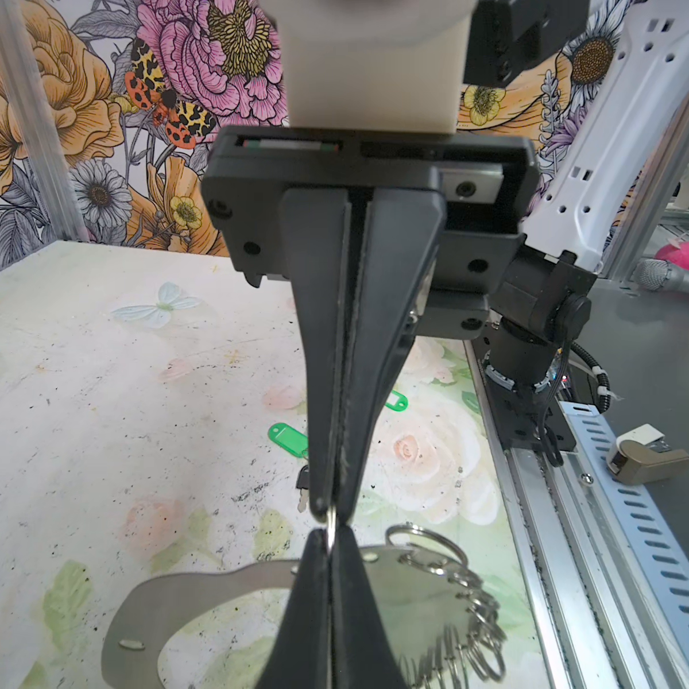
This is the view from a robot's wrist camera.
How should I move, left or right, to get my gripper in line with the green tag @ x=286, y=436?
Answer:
Left
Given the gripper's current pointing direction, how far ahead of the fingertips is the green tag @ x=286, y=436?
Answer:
About 23.1 centimetres
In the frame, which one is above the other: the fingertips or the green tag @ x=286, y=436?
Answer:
The green tag @ x=286, y=436
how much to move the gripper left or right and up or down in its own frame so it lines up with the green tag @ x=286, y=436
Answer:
Left by 4.7 centimetres; down by 16.6 centimetres
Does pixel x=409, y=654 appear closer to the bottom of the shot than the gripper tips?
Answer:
Yes
